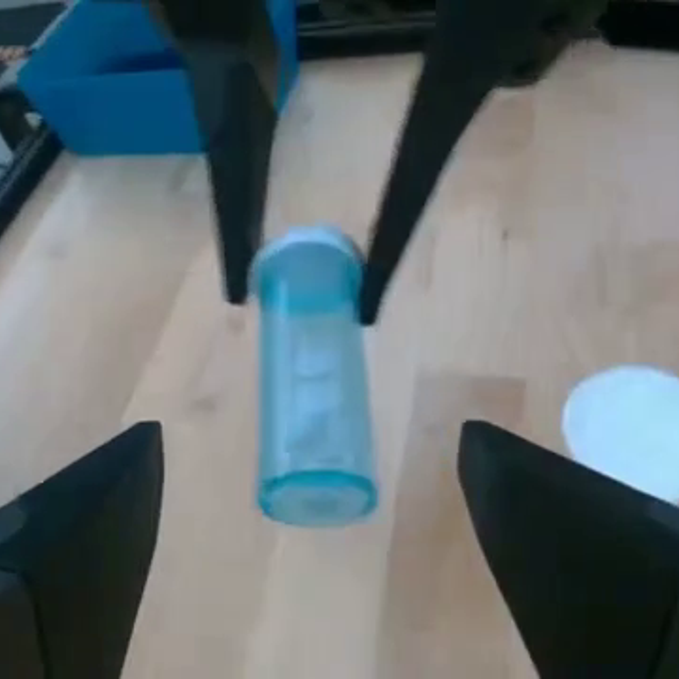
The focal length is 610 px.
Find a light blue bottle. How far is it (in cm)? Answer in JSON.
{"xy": [306, 272], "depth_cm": 13.5}
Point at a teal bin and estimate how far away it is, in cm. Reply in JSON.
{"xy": [106, 87], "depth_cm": 41.1}
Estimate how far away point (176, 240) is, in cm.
38.8
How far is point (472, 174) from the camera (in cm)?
36.1
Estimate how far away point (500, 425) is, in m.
0.26
